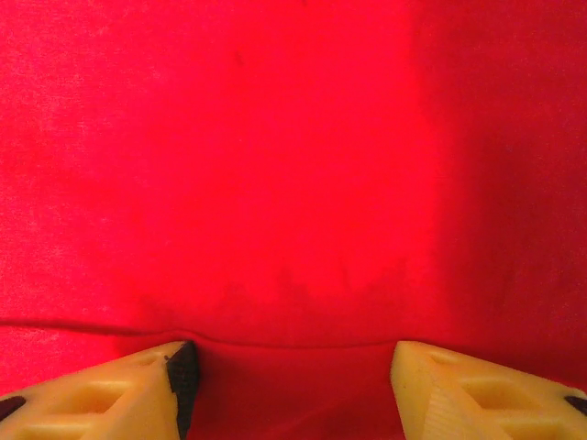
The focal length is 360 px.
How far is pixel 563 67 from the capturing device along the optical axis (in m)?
0.082

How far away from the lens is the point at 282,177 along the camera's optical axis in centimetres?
8.7

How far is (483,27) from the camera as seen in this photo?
0.261ft

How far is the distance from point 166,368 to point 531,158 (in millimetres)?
96

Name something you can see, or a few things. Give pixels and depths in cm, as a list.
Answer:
- red t-shirt (293, 165): 8.6 cm

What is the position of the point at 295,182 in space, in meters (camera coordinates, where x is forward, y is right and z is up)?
(0.087, 0.001, 0.010)

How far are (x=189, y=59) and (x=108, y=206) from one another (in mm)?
40

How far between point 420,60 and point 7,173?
0.333 ft

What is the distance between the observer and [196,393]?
95 millimetres

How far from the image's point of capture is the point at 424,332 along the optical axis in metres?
0.093

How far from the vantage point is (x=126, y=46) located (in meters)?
0.082

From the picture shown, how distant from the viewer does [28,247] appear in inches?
3.56

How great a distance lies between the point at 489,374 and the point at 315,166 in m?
0.058

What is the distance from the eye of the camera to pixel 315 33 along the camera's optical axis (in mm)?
81

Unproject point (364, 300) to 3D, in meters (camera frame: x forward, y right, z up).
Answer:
(0.091, 0.018, -0.019)
